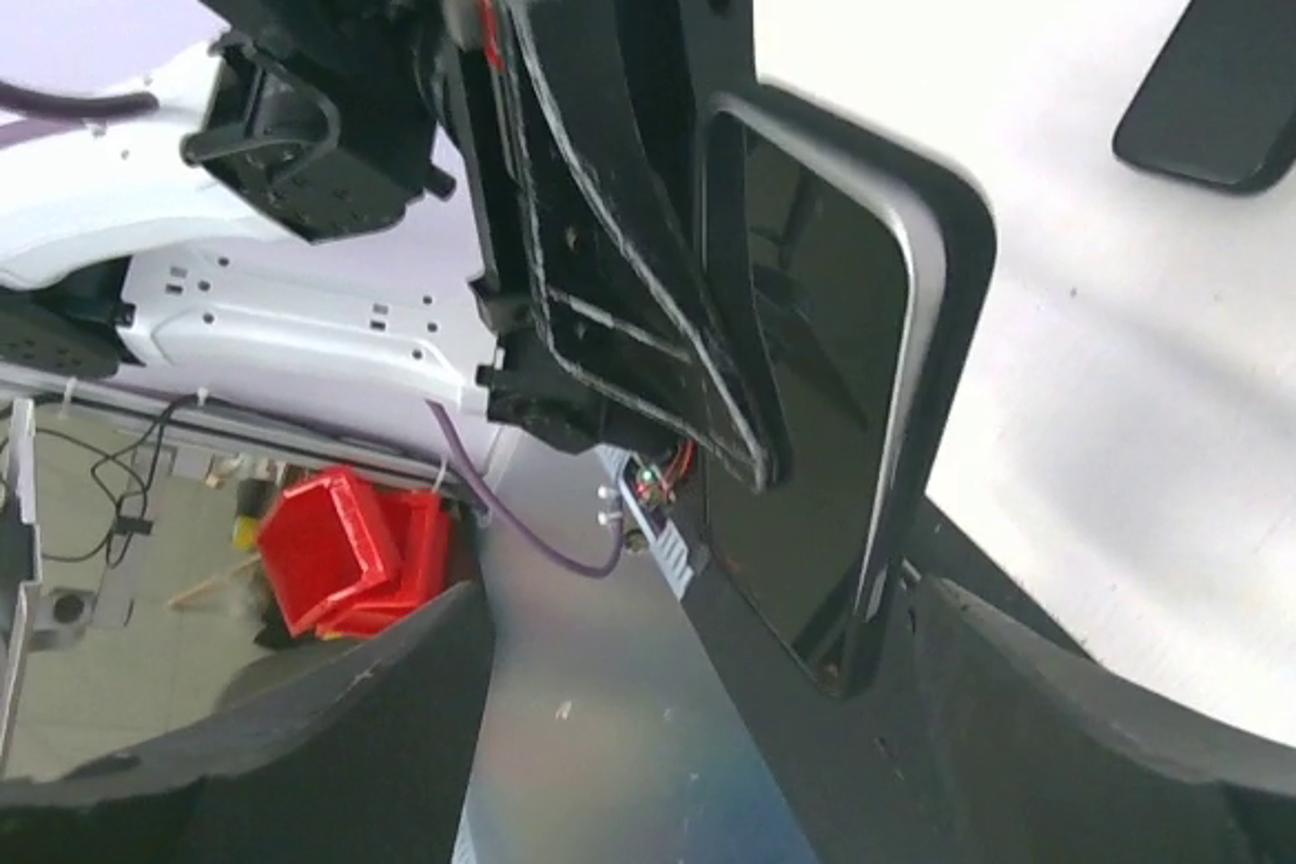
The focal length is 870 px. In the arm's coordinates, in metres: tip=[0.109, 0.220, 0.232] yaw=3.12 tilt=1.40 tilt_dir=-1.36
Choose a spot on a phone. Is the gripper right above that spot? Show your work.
Phone: at (1277, 25)
Going straight down, the gripper lands at: (1278, 707)
Error right in the image: about 0.060 m
Error up in the image: about 0.237 m
Image right, in the arm's axes = (cos(yaw), sin(yaw)) = (cos(3.12), sin(3.12)) = (-1.000, 0.022)
Image up, in the arm's axes = (-sin(yaw), cos(yaw)) = (-0.022, -1.000)
Move = error right * image right + error up * image up = 0.060 * (-1.000, 0.022) + 0.237 * (-0.022, -1.000) = (-0.065, -0.236) m
New position = tip + move = (0.109, 0.220) + (-0.065, -0.236) = (0.044, -0.016) m
Distance to move = sqrt((-0.065)^2 + (-0.236)^2) = 0.245 m
Lined up (within 0.02 m)? 0.245 >= 0.02, so no
